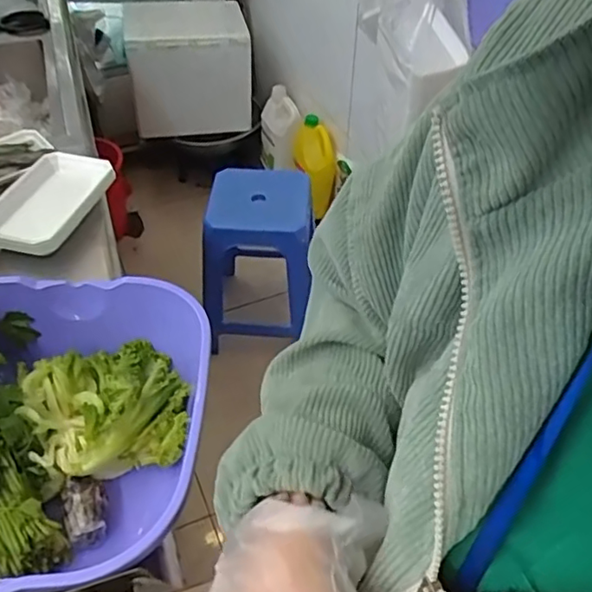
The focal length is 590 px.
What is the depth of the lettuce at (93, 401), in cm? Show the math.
Endpoints: (18, 411), (186, 412)
Real size ≈ 16.2 cm
Size in the image = sqrt((186 - 18)^2 + (412 - 411)^2) = 168 px
Depth = focal length * real size / size in the image = 590 * 16.2 / 168 = 56.9 cm
